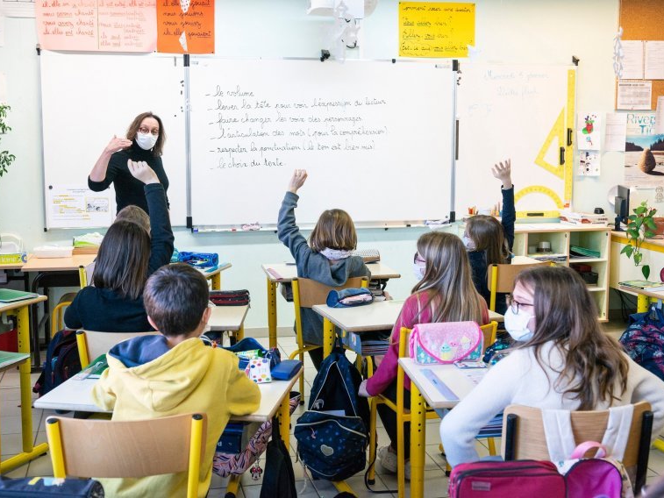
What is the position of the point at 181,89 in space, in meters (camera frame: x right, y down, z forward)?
(-1.08, -1.14, 5.36)

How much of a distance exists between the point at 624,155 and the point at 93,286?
4.75m

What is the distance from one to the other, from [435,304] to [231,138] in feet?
9.86

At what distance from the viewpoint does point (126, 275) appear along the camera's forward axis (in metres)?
2.84

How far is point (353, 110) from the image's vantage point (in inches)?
222

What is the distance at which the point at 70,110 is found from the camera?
17.2ft

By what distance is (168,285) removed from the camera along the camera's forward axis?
2.10 meters

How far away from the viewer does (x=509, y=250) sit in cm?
439

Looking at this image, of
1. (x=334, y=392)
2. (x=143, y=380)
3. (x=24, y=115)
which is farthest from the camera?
(x=24, y=115)

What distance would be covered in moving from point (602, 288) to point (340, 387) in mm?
3565

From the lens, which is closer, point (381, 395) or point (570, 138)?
point (381, 395)

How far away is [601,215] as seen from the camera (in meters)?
5.91

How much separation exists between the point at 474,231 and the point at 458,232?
1976mm

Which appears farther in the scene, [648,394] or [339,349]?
[339,349]

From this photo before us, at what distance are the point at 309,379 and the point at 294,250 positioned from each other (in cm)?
103

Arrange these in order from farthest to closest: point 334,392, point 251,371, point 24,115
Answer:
point 24,115
point 334,392
point 251,371

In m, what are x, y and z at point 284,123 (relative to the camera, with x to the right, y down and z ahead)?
(-0.35, -0.93, 5.54)

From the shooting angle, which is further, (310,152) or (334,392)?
(310,152)

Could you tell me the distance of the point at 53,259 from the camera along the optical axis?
4.89m

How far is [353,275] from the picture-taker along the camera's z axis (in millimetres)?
3887

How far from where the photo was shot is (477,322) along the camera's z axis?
2.97 meters

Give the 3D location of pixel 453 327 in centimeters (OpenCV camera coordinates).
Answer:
(40, 26, 250)

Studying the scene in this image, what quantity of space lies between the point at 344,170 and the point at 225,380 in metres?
3.83
